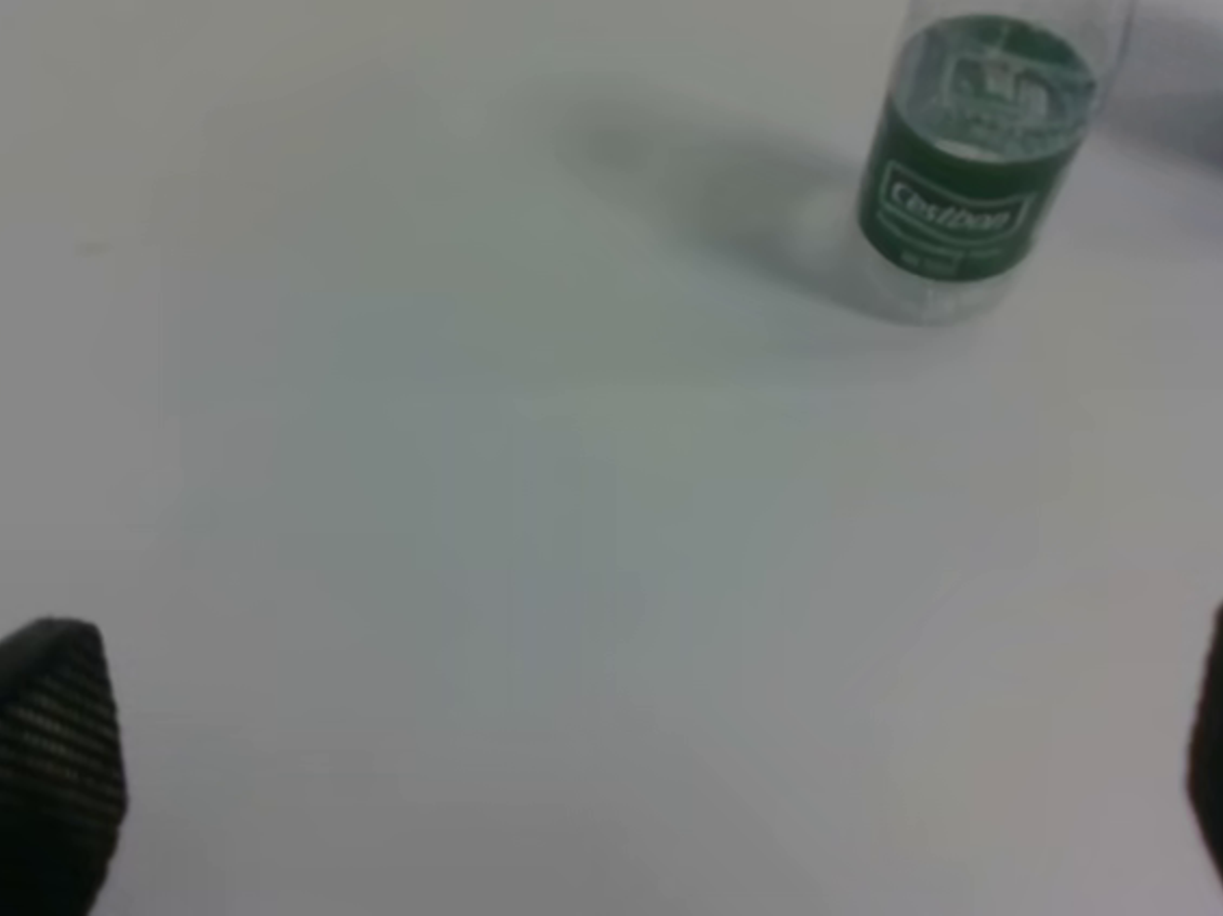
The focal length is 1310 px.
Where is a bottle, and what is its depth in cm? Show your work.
Location: (1014, 40)
Edges: (896, 65), (1093, 118)
Apparent span = sqrt((1093 - 896)^2 + (118 - 65)^2) = 204 px
Real span ≈ 5.4 cm
Distance = focal length * real span / apparent span = 1310 * 5.4 / 204 = 34.7 cm
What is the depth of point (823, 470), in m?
0.39
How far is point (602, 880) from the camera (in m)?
0.32
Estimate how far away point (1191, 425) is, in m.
0.41
